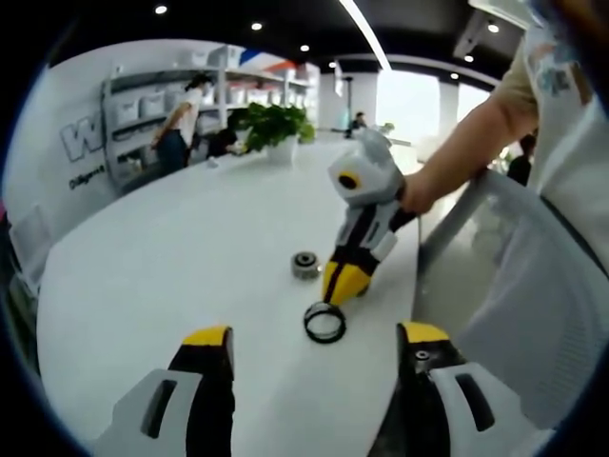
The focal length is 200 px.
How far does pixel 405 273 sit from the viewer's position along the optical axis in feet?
0.924

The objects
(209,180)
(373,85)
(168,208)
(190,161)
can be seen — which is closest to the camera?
(168,208)

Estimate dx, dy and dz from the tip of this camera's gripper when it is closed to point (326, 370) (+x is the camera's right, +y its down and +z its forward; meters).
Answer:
(0.012, 0.077, 0.052)

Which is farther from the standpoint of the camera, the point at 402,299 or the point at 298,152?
the point at 298,152

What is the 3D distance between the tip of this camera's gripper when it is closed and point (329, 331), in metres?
0.106

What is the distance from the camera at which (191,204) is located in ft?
1.699

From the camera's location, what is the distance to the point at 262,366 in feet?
0.556

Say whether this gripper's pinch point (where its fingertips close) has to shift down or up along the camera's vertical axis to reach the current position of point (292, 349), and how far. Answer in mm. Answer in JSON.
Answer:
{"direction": "down", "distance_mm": 64}

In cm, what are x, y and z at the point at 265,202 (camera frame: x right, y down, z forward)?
(-11.8, -8.1, 50.6)

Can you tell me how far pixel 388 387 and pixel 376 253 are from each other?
14.2 centimetres

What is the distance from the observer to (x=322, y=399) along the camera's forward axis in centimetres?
14.1

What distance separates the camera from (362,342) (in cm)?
19.4

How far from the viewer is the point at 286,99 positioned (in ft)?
10.135

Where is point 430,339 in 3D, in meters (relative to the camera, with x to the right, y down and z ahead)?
(0.060, 0.053, 0.079)

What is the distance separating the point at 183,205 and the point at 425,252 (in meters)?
0.638

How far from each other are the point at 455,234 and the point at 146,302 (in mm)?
510

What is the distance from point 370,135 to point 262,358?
26.6 cm

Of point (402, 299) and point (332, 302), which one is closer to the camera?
point (332, 302)

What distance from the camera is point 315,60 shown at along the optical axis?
373.5 cm

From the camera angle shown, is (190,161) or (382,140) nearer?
(382,140)

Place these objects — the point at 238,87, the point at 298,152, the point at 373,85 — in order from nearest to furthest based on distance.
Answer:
the point at 298,152, the point at 238,87, the point at 373,85

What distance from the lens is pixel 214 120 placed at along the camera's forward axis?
2.223m

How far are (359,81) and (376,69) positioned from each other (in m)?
0.626

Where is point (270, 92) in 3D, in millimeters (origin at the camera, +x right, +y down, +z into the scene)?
(-686, -2403, 2791)

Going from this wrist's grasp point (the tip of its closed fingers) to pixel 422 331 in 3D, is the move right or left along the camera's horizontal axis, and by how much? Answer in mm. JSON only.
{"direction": "right", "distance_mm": 56}

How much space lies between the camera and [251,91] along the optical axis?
241.1cm

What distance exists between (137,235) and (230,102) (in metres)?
2.538
